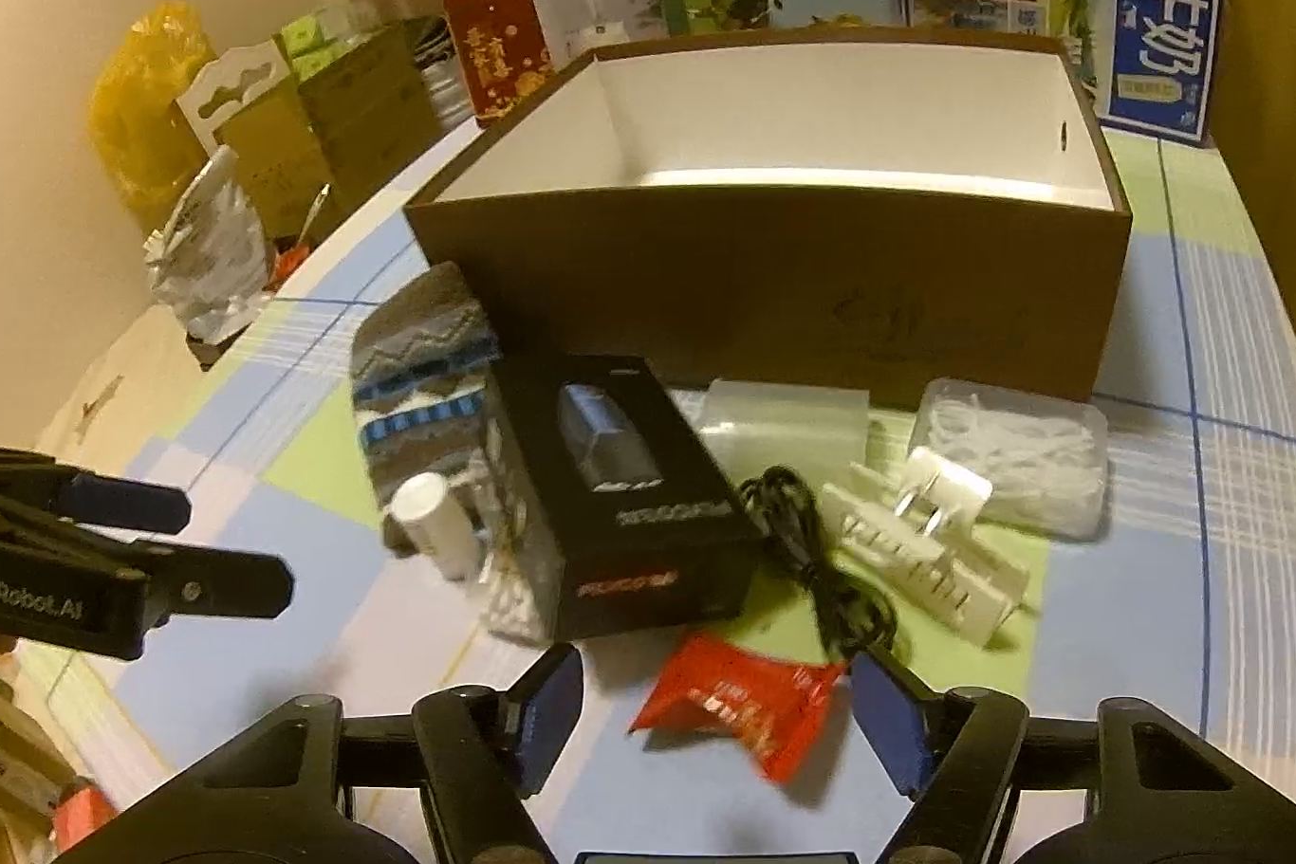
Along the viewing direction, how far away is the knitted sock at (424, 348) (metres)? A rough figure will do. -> 0.34 m
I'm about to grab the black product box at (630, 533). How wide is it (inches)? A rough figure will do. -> 3 in
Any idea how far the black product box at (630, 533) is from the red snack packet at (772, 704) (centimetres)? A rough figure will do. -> 7 cm
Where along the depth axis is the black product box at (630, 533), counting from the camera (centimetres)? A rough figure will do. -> 24 cm
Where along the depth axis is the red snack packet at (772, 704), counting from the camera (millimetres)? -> 224 mm
